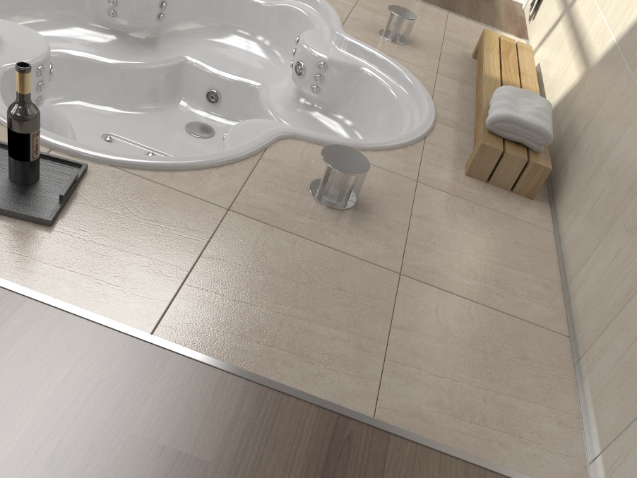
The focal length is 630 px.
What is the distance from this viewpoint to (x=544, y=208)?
221 centimetres

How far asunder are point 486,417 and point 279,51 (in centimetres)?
248

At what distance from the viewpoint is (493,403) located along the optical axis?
1444mm

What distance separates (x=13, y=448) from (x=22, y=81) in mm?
784

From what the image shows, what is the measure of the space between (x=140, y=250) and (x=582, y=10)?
233 centimetres

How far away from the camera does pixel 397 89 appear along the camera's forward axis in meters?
2.74

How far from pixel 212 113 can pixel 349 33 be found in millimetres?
828

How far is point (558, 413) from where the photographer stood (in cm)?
148

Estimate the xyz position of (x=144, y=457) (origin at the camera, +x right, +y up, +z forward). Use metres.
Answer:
(-0.31, -0.39, 1.12)

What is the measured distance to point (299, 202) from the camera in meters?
1.82

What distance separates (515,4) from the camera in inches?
167

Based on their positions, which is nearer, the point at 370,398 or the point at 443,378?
the point at 370,398

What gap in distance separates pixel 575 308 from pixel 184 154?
1900 mm

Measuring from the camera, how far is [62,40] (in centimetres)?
293

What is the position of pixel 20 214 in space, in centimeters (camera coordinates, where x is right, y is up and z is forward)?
(-69, 6, 145)

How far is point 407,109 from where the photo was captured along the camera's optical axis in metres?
2.62

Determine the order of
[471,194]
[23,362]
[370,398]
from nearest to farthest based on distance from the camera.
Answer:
[23,362] → [370,398] → [471,194]

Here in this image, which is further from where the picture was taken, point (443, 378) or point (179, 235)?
point (179, 235)

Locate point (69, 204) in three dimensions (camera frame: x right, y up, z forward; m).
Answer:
(-0.61, 0.09, 1.55)

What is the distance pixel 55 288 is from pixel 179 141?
1779 mm

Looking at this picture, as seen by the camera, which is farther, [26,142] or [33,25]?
[33,25]

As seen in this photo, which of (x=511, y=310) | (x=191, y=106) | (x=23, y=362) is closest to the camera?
(x=23, y=362)

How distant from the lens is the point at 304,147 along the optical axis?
2.06 m
